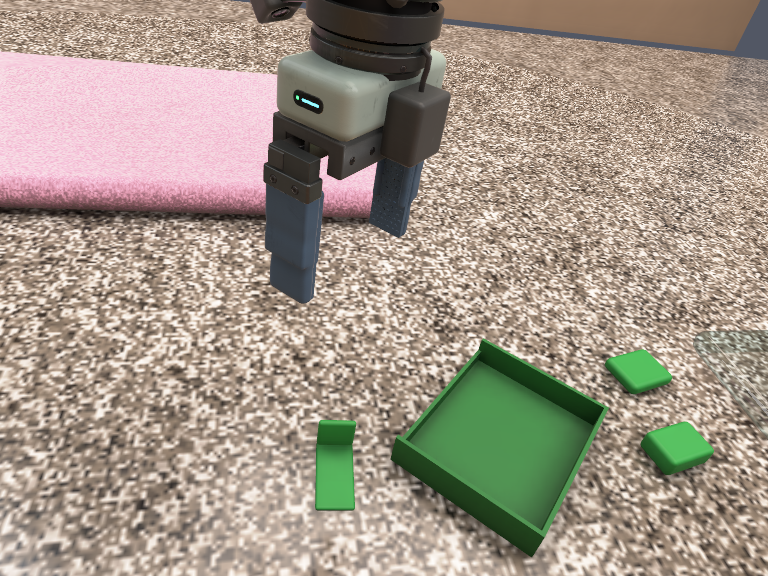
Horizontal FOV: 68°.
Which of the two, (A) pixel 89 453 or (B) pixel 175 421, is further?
(B) pixel 175 421

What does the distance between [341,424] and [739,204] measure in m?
0.994

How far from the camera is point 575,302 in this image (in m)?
0.783

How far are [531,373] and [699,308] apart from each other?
1.170ft

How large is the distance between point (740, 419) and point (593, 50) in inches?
63.64

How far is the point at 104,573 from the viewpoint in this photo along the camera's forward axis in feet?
1.405

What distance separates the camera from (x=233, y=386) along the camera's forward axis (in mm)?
584

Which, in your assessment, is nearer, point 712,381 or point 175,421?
point 175,421

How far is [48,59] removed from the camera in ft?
3.462

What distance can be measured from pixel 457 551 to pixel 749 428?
39.5 cm

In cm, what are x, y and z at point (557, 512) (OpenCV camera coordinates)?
(16.1, 20.9, 52.4)

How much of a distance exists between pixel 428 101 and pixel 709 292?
29.23 inches

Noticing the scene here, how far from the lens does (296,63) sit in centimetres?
27.5

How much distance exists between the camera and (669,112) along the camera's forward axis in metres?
1.507

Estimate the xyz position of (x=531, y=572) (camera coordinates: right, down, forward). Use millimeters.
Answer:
(125, 240, 476)

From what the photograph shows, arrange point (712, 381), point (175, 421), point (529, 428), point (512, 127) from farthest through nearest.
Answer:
point (512, 127) → point (712, 381) → point (529, 428) → point (175, 421)

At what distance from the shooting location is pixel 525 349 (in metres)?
0.693

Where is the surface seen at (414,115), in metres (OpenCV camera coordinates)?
(0.015, -0.087, 0.284)

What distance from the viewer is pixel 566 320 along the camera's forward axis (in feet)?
2.458

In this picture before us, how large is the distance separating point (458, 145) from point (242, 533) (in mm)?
877

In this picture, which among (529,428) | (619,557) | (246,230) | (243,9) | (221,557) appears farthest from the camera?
(243,9)

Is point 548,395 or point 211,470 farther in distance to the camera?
point 548,395

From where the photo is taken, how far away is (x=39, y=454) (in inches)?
19.50
